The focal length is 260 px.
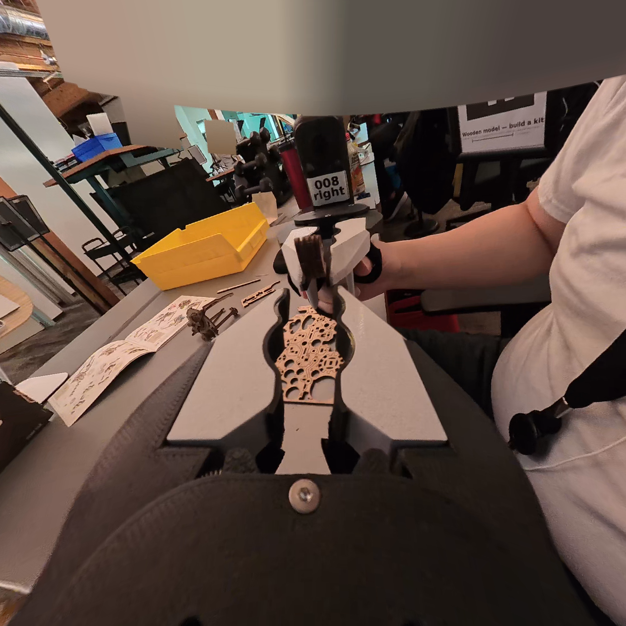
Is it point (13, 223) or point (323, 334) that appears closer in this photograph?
point (323, 334)

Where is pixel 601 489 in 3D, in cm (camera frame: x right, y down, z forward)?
(18.1, 11.1, 16.4)

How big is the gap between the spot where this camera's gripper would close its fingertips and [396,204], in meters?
2.369

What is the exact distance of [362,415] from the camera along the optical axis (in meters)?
0.069

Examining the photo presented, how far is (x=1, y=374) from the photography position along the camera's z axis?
0.465m

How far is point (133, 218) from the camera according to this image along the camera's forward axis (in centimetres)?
254.0

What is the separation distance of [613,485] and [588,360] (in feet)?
0.249

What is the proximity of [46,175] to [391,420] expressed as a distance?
633.0cm

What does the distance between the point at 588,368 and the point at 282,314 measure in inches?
7.86

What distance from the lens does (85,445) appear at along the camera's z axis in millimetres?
336

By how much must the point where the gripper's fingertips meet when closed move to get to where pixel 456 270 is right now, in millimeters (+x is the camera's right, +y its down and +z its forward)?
(177, -38, 169)

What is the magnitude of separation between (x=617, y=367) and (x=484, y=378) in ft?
0.697

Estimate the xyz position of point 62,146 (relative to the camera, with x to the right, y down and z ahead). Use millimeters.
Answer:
(-4329, -2870, 4537)

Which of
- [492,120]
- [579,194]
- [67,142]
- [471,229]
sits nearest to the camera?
[579,194]

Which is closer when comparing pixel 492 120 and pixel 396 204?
pixel 492 120

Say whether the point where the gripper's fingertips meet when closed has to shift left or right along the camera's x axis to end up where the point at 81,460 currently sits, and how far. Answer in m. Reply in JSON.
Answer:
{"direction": "left", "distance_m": 0.280}

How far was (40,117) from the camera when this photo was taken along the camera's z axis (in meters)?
4.319

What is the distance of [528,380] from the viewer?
0.235m

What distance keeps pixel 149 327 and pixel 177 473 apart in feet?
1.923

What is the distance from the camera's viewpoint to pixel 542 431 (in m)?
0.198

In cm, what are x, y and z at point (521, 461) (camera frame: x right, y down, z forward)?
(17.6, 12.5, 22.2)

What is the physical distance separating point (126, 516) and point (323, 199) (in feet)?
0.916

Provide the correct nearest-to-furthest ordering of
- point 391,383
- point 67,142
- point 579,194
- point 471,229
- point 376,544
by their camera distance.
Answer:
1. point 376,544
2. point 391,383
3. point 579,194
4. point 471,229
5. point 67,142

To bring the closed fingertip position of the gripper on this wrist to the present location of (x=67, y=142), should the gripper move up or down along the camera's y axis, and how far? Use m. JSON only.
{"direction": "up", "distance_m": 2.989}

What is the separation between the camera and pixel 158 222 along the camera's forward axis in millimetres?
1147

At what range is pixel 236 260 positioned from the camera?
0.604 meters

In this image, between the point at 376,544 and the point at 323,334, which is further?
the point at 323,334
